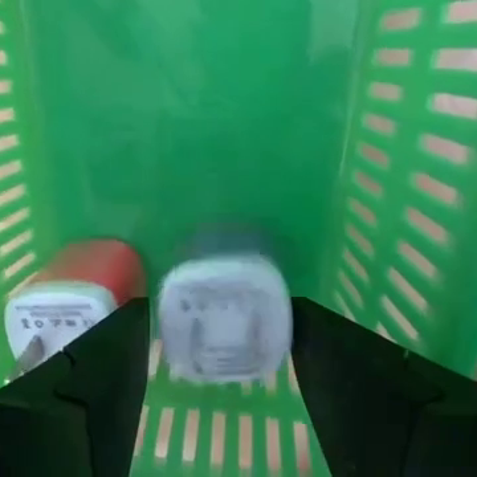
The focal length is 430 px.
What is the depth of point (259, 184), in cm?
13.0
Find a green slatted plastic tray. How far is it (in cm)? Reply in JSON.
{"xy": [188, 119], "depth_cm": 12.3}
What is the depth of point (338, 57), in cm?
11.1
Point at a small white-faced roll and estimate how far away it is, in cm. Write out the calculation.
Position in the image: (223, 318)
Opposite edges: (158, 318), (292, 318)
Apparent size = 292 - 158 = 134 px
Real size: about 3.2 cm
Distance = focal length * real size / apparent size = 430 * 3.2 / 134 = 10.3 cm
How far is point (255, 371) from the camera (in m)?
0.106
